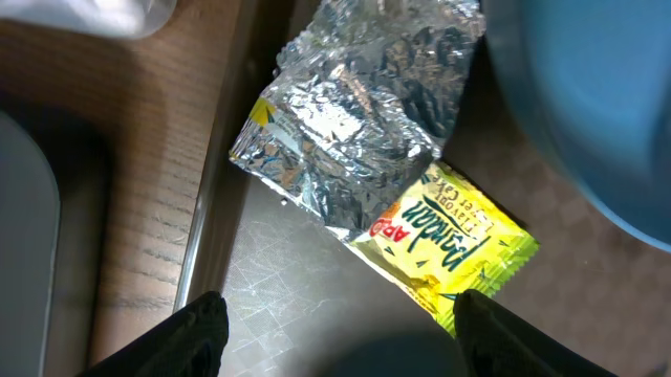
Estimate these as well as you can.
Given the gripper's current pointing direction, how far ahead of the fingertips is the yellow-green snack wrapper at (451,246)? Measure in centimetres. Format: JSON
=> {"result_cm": 5.5}
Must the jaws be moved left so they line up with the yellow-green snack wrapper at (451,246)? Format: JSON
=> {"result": false}
